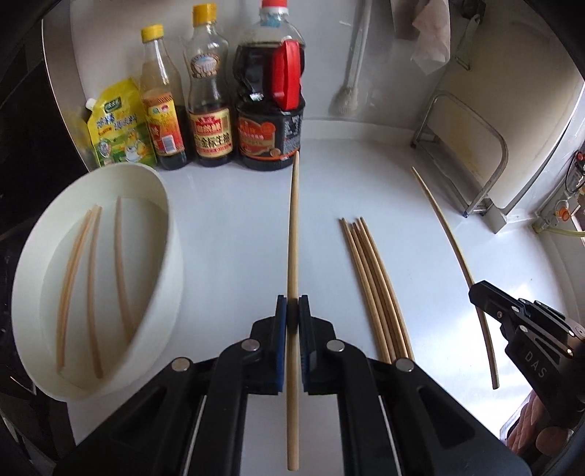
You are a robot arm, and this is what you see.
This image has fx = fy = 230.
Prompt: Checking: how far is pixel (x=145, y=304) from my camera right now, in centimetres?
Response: 18.6cm from the camera.

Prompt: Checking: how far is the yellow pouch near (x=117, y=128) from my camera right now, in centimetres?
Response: 26.2cm from the camera.

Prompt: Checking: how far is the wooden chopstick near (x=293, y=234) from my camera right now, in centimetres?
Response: 15.7cm from the camera.

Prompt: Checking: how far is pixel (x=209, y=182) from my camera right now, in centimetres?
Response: 31.5cm from the camera.

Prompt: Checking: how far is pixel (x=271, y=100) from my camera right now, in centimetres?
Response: 24.6cm from the camera.

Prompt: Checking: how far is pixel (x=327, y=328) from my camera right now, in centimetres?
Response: 9.3cm from the camera.

